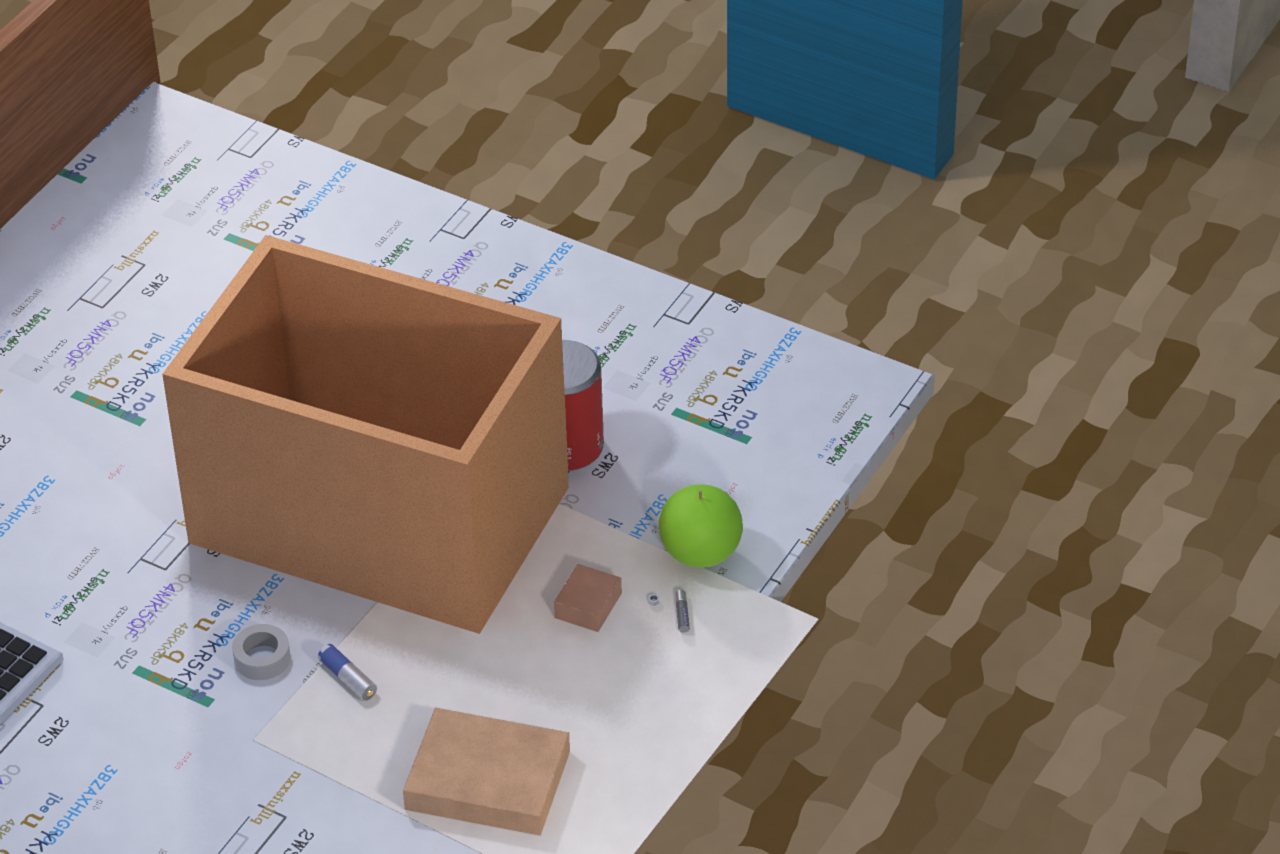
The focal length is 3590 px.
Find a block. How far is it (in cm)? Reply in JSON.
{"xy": [588, 597], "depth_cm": 326.4}
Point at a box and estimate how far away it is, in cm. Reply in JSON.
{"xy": [487, 771], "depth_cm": 311.5}
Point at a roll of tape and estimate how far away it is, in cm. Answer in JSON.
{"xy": [257, 639], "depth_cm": 325.4}
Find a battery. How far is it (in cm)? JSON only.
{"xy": [682, 611], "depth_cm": 326.7}
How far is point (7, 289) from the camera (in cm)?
360.6
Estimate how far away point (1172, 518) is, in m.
4.322
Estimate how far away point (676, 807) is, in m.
4.020
